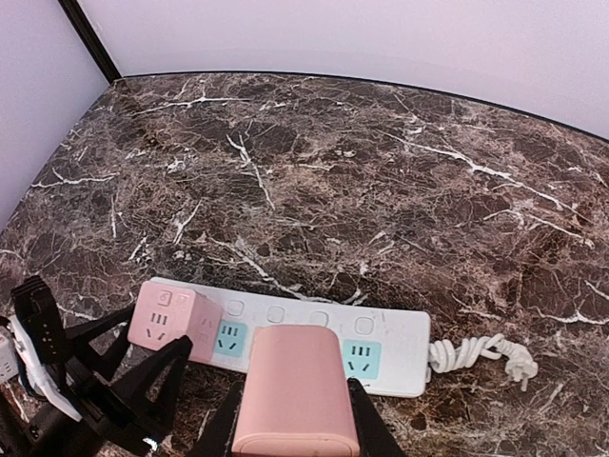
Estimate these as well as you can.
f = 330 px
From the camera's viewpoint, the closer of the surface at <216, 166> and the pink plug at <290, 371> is the pink plug at <290, 371>.
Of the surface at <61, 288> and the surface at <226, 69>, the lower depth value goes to the surface at <61, 288>.
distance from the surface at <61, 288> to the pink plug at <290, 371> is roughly 48 centimeters
